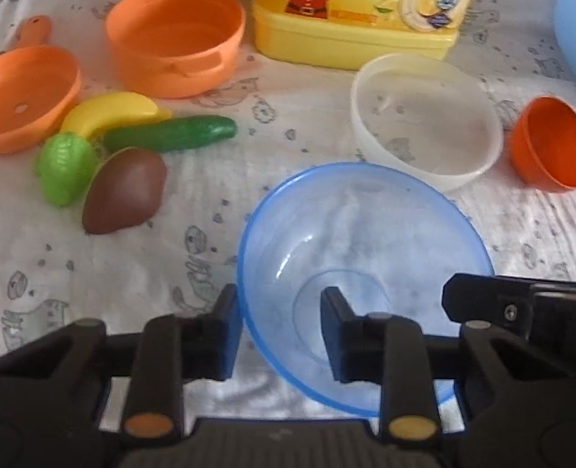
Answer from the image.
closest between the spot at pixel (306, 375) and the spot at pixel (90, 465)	spot at pixel (90, 465)
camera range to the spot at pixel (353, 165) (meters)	0.178
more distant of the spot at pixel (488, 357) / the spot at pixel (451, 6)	spot at pixel (451, 6)
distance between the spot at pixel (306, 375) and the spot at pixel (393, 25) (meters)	0.227
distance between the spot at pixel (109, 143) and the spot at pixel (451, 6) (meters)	0.233
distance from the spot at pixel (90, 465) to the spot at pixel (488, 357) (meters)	0.073
